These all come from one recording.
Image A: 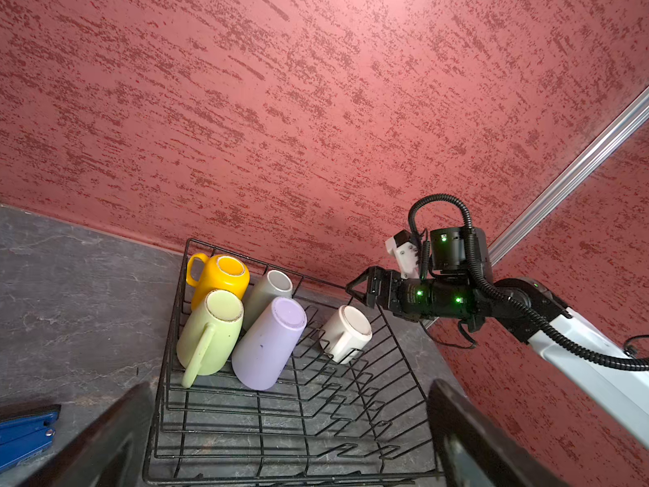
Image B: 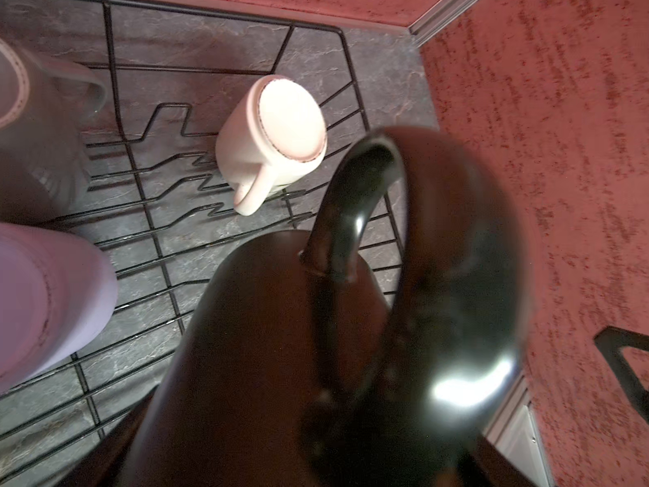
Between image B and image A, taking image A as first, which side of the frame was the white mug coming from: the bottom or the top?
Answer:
The bottom.
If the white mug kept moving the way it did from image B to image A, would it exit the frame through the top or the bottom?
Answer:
The bottom.
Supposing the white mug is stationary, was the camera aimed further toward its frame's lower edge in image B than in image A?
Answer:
Yes.
